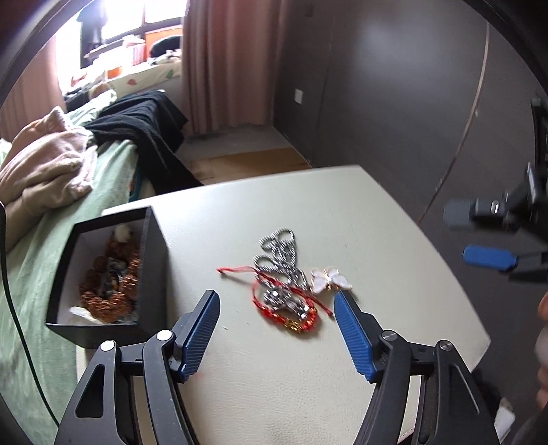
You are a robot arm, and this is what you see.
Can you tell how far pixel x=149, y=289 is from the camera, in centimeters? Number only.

13.3

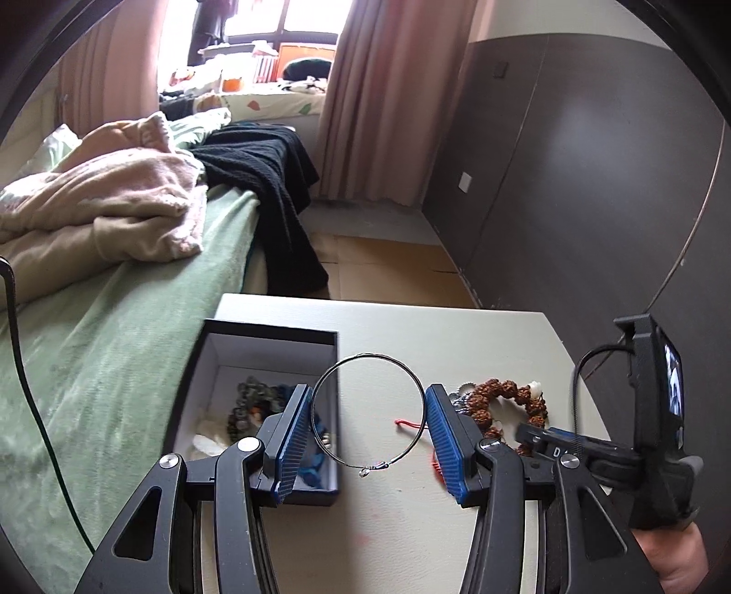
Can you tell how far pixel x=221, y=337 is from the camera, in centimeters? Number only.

19.2

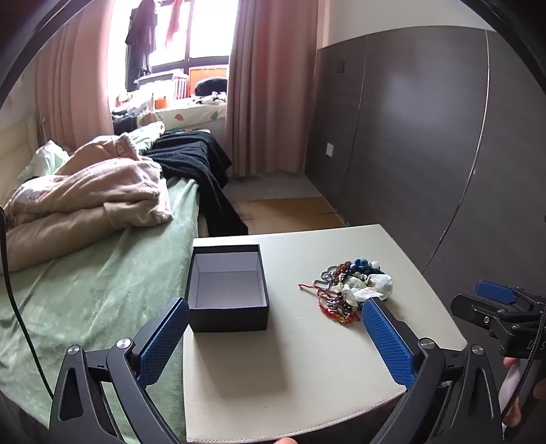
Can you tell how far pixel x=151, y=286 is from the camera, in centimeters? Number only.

30.4

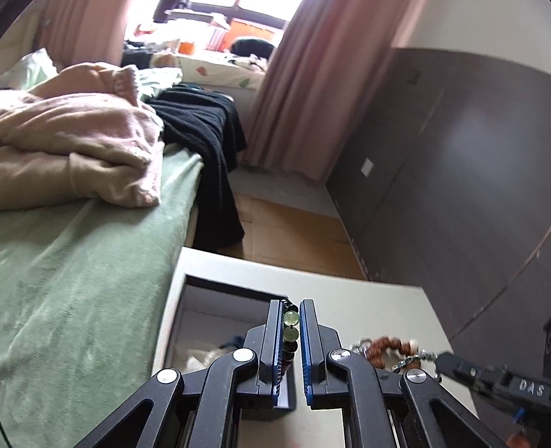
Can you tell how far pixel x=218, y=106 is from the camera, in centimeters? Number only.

97.3

